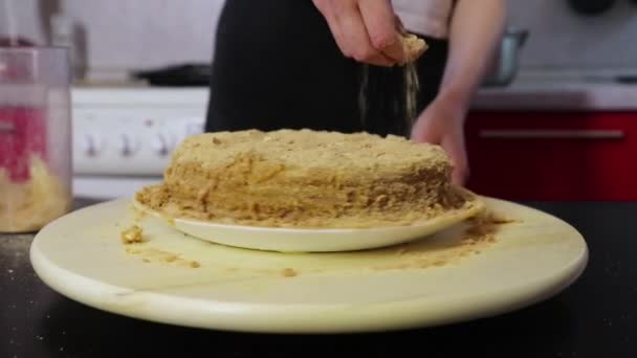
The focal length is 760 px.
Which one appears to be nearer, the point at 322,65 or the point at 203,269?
the point at 203,269

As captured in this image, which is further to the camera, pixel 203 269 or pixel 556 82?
pixel 556 82

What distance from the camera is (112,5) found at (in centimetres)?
245

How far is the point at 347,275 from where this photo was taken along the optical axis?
57 cm

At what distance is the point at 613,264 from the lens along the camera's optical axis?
0.74 metres

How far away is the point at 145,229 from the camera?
2.43ft

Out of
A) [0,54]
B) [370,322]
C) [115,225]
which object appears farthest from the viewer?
[0,54]

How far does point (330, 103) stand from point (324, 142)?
579 millimetres

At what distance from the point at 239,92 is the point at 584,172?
33.2 inches

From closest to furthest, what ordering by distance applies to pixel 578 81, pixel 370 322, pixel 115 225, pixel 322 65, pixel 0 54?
pixel 370 322
pixel 115 225
pixel 0 54
pixel 322 65
pixel 578 81

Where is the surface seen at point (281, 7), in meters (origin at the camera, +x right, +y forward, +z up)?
(-0.07, 1.34, 0.30)

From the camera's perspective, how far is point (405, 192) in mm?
679

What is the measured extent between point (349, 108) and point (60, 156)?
1.82ft

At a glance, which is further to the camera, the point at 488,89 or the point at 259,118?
the point at 488,89

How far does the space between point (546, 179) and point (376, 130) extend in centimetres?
65

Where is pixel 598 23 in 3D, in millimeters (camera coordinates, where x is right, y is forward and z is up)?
(833, 2248, 462)

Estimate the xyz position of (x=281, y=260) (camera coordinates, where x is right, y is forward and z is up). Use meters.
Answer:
(-0.03, 0.62, -0.07)

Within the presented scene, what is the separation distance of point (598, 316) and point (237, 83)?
3.07ft

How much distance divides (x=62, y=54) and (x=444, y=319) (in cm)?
67

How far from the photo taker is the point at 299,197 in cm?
65

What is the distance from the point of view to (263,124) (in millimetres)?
1388

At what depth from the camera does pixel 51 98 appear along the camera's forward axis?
948 millimetres

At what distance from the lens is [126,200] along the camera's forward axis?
0.90m
